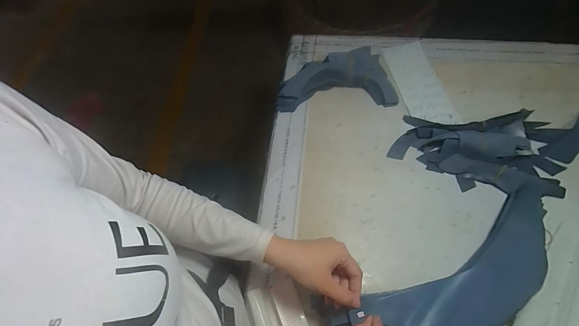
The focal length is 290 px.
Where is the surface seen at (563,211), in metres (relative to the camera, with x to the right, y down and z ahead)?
(0.443, 0.078, 0.471)

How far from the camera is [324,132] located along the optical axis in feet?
1.863

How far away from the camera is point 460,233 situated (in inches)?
18.38

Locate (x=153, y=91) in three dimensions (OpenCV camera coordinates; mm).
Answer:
(-974, -507, 2084)

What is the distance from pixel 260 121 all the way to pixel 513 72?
171.2cm

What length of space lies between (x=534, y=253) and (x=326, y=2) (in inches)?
62.74

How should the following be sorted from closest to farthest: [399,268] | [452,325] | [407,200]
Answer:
[452,325] → [399,268] → [407,200]

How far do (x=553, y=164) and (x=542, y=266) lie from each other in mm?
247

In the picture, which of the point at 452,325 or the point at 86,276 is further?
the point at 452,325

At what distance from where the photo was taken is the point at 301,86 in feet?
1.913

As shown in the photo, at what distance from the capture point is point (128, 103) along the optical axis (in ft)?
6.881

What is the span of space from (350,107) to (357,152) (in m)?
0.108

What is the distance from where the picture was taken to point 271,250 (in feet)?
1.119

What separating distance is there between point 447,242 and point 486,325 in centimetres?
14.0

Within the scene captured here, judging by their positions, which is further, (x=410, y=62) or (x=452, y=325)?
(x=410, y=62)

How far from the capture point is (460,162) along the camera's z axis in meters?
0.492

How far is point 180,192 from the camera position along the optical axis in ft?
1.241

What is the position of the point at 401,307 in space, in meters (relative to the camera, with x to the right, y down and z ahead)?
(0.135, 0.174, 0.353)

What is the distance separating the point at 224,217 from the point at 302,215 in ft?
0.558

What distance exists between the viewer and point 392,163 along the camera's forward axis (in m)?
0.533

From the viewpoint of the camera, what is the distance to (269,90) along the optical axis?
2138mm

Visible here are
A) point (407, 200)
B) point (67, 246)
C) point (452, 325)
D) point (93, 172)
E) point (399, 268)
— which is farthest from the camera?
point (407, 200)

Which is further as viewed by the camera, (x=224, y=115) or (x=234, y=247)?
(x=224, y=115)
